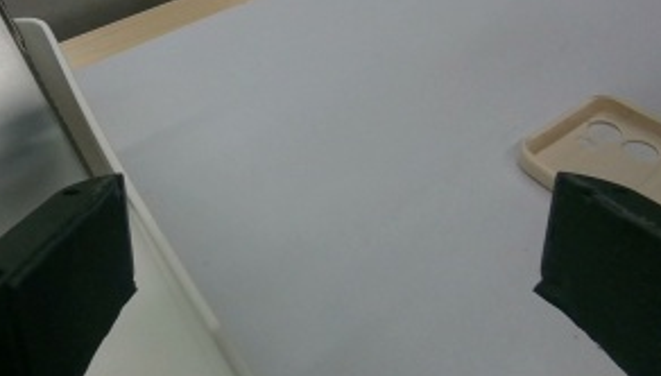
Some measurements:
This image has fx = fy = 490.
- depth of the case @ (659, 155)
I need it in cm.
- Estimated at 28.4cm.
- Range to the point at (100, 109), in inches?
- I'd estimate 13.2in.
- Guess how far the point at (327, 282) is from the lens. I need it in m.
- It's about 0.236m away.
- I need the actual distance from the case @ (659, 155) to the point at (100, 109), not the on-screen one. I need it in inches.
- The distance is about 13.8in.
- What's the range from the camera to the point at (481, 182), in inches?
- 10.9in from the camera.
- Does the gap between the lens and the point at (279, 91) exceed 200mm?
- yep
